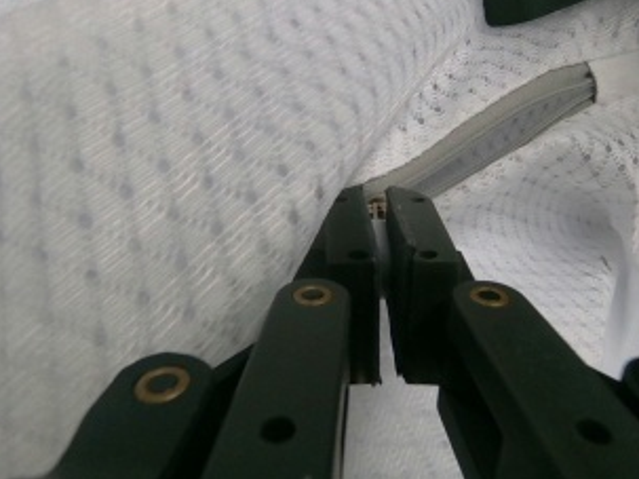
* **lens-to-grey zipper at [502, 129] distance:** 12 centimeters
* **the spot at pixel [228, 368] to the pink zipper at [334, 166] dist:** no pink zipper in this image
